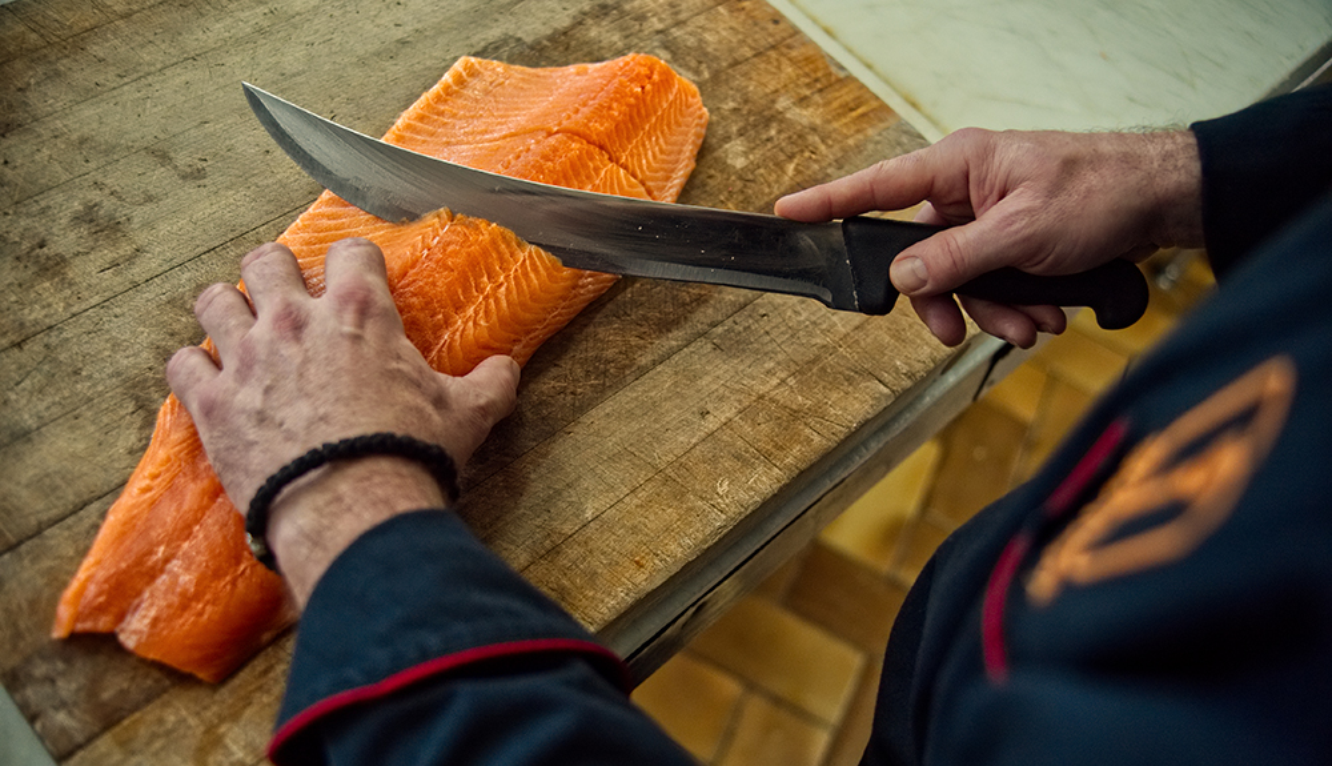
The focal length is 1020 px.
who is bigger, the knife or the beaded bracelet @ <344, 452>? Probably the knife.
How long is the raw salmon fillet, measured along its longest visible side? Roughly 365 millimetres at its longest.
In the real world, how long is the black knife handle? 129 millimetres or so.
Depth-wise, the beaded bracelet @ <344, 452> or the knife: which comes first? That would be the beaded bracelet.
